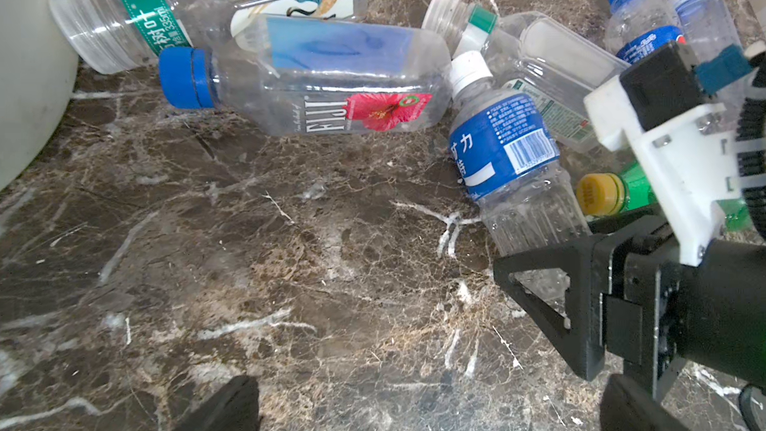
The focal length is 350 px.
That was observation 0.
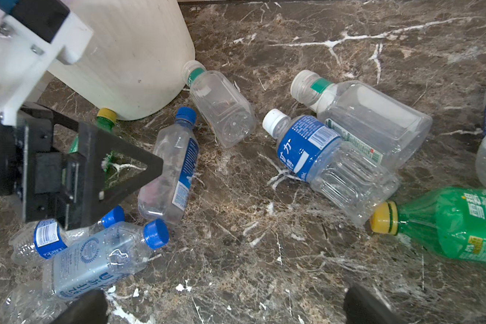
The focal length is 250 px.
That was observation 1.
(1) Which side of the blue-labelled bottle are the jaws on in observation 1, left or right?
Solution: left
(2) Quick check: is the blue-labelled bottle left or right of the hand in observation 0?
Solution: right
